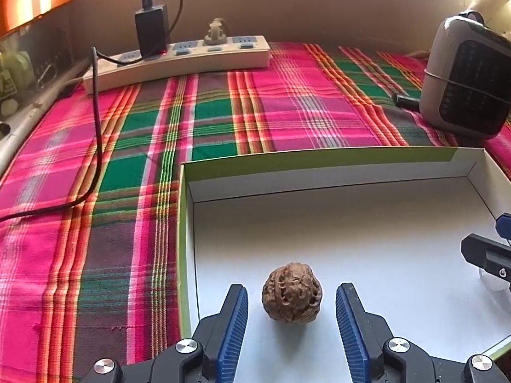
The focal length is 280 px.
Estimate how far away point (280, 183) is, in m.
0.184
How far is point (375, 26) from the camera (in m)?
0.443
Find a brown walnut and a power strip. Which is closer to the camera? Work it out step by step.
Brown walnut: at (291, 291), depth ≈ 12.2 cm
Power strip: at (243, 50), depth ≈ 30.5 cm
Compare the depths: 12.2 < 30.5
Answer: brown walnut
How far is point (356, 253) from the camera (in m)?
0.168
